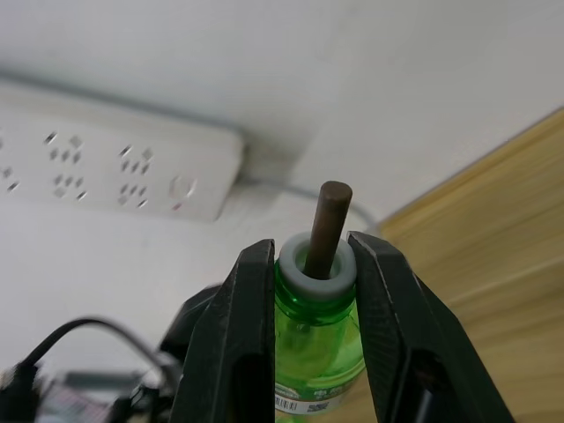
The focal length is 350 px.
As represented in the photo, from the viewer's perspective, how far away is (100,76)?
0.22m

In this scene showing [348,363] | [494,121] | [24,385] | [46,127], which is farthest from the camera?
[494,121]

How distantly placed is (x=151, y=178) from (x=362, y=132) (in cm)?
16.7

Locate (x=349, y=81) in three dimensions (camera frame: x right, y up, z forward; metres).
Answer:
(0.048, 0.092, 0.239)

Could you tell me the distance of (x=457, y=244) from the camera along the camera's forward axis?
11.67 inches

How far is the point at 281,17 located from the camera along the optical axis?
200mm

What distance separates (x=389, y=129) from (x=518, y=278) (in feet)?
0.48

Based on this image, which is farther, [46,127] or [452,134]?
[452,134]

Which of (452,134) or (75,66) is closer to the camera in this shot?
(75,66)

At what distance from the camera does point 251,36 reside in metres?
0.21

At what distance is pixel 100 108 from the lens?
21.0cm

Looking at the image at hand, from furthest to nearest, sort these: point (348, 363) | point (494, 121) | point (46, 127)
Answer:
1. point (494, 121)
2. point (46, 127)
3. point (348, 363)

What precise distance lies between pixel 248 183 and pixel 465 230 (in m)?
0.19

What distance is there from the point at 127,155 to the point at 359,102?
0.17 m

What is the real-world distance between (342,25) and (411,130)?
4.38 inches

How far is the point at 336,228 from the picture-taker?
3.15 inches

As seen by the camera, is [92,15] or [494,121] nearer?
[92,15]

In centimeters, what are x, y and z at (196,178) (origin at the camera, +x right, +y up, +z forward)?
(-6.2, 2.6, 25.8)

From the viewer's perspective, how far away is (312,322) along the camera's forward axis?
90 mm

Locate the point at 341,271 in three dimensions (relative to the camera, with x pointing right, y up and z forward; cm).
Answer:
(1.6, -1.5, 8.9)

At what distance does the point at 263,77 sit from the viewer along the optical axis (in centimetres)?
23.0

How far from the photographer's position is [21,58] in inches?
8.12
